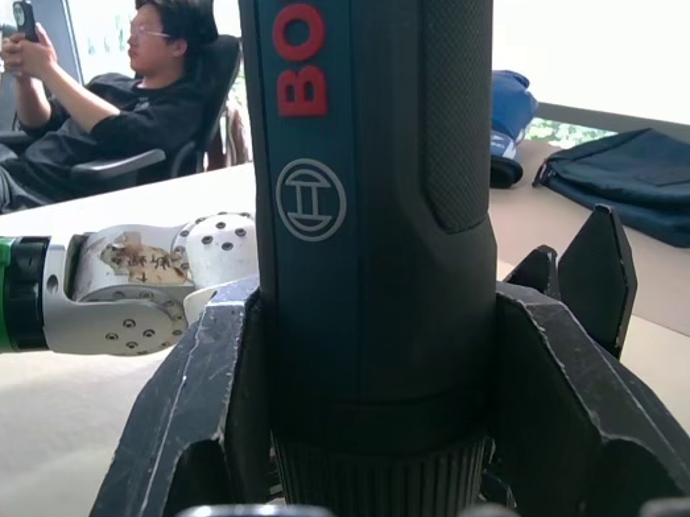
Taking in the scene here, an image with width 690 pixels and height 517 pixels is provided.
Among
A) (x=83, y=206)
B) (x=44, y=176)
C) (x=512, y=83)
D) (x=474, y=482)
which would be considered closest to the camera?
(x=474, y=482)

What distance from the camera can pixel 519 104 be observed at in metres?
0.733

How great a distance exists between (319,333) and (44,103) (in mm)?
1536

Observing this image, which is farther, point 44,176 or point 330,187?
point 44,176

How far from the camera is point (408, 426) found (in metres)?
0.078

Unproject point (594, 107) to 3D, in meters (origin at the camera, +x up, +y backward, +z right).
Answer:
(0.251, -0.850, 0.415)

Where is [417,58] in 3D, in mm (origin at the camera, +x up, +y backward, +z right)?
(25, -64, 9)

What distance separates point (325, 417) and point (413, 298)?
24 mm

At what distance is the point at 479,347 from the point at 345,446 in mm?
25

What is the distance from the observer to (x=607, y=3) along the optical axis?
32.31 inches

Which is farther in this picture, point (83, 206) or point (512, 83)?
point (512, 83)

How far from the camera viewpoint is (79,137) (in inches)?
51.51

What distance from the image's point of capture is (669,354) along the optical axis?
13.01 inches

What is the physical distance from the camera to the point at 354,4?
0.061 metres

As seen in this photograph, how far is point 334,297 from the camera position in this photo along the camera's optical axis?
0.073 meters

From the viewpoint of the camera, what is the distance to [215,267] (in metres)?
0.242

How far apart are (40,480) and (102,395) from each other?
2.35 inches

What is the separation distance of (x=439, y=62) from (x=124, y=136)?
53.12 inches

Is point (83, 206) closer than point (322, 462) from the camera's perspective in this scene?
No

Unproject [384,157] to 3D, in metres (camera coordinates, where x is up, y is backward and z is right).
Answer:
(0.013, -0.066, 0.005)

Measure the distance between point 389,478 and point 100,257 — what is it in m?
0.208

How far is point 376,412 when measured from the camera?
0.077m

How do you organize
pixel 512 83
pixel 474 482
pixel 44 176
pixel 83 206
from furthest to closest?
1. pixel 44 176
2. pixel 512 83
3. pixel 83 206
4. pixel 474 482
